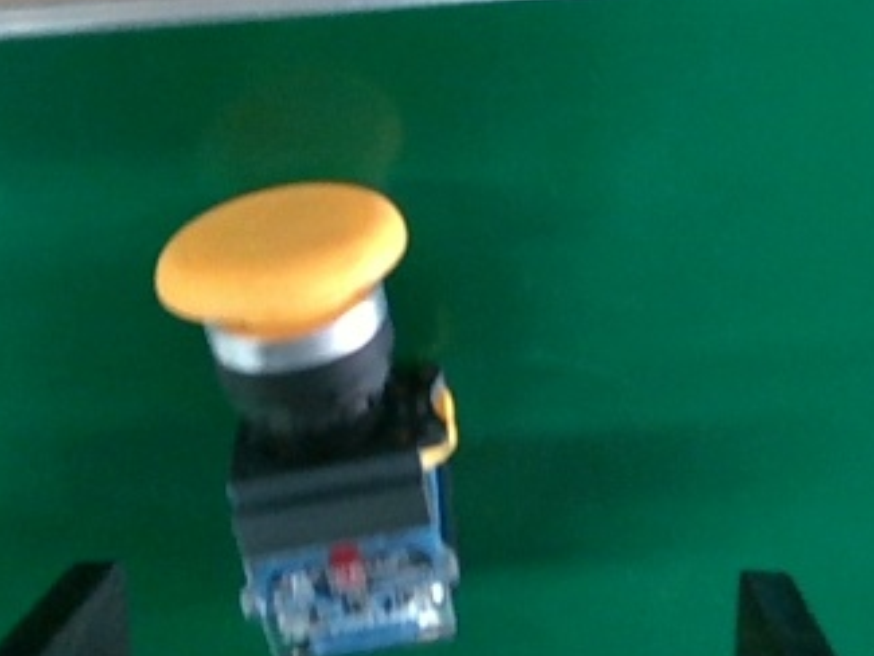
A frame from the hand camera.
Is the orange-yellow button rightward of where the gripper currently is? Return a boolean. False
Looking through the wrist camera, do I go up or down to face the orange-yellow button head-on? Up.
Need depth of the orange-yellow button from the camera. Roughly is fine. 160 millimeters.
